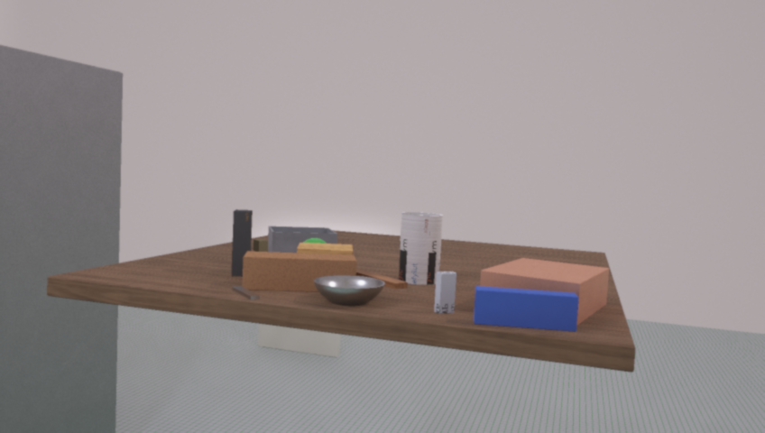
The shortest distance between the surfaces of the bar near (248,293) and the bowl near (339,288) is 74 mm.
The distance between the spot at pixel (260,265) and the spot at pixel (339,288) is 155 mm.
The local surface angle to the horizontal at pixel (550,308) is 90°.
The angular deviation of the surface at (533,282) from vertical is 1°.
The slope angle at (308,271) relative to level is 90°.
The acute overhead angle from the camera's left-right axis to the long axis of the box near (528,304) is 6°.
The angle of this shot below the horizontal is 4°.
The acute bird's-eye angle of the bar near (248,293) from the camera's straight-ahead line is 33°.
